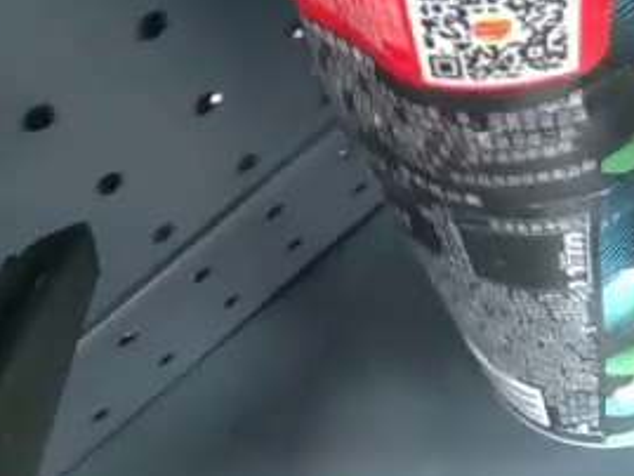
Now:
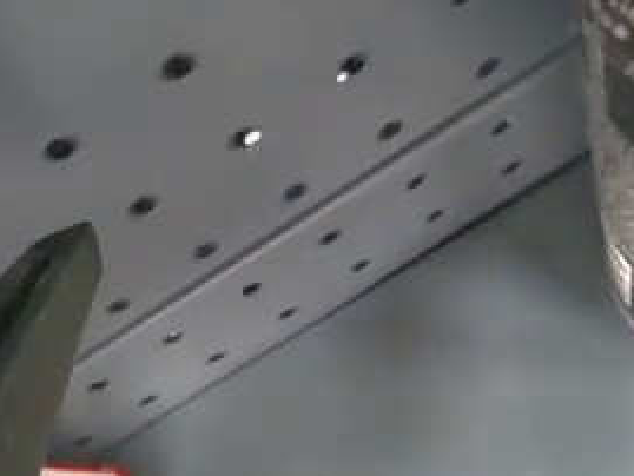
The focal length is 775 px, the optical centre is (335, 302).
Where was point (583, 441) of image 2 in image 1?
[469, 432]
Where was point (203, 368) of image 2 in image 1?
[90, 428]
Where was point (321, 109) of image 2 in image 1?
[183, 149]
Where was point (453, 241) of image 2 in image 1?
[318, 266]
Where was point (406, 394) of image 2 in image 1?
[297, 419]
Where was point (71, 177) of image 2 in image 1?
out of view
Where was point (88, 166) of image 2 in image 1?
out of view
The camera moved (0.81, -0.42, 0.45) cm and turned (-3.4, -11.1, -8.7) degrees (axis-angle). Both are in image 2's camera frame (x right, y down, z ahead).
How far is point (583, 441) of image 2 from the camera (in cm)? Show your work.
In image 1: (469, 432)
Lens distortion: small
With the camera's turn undone = (469, 432) rotated by (3.4, 11.1, 8.7) degrees = (609, 422)
Parallax in x = 609 - 583 = 26 px
Pixels from centre = 609 - 335 = 274 px
Depth = (focal length × move right - pixels from centre × move ahead) / parallax = (775 × 0.81 - 274 × 0.45) / 26 = (627.75 - 123.3) / 26 = 504.45 / 26 = 19.4 cm
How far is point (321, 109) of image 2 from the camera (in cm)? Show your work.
In image 1: (183, 149)
Lens distortion: small
With the camera's turn undone = (183, 149) rotated by (3.4, 11.1, 8.7) degrees = (362, 94)
Parallax in x = 362 - 321 = 41 px
Pixels from centre = 362 - 335 = 27 px
Depth = (focal length × move right - pixels from centre × move ahead) / parallax = (775 × 0.81 - 27 × 0.45) / 41 = (627.75 - 12.15) / 41 = 615.6 / 41 = 15.0 cm
